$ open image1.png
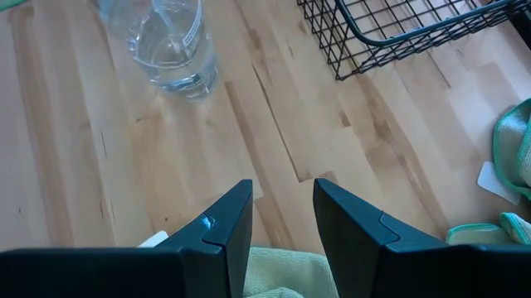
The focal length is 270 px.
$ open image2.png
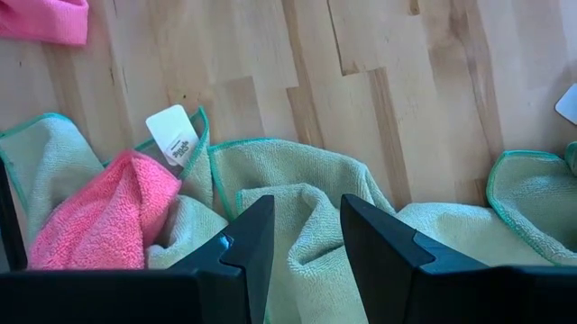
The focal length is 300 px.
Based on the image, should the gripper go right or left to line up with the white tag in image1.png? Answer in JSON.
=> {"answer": "right"}
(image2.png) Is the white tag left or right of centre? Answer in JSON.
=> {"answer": "left"}
